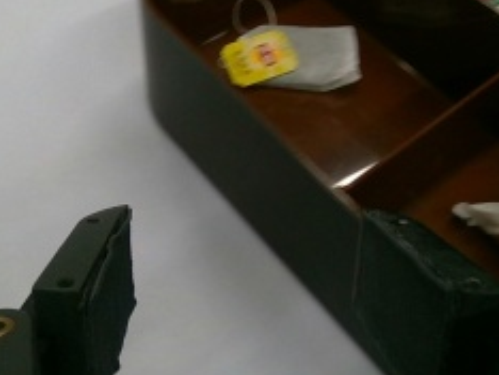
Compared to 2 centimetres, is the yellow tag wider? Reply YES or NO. YES
